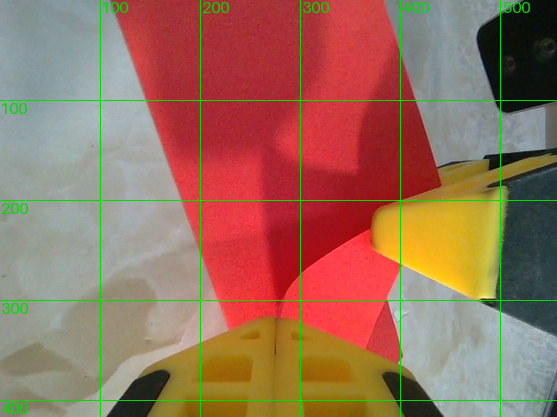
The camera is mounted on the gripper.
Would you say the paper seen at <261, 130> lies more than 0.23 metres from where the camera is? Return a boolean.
False
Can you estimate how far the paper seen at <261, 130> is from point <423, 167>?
Around 0.066 metres
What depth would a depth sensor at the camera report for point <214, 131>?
Around 0.121 metres
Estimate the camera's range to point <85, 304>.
Around 0.095 metres
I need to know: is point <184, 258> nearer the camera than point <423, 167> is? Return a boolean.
True
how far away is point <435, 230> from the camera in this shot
Around 0.105 metres
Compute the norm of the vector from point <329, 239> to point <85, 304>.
Around 0.084 metres
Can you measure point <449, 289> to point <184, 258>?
Around 0.206 metres
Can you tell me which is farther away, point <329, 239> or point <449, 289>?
Point <449, 289>
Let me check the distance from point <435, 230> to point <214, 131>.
Around 0.080 metres
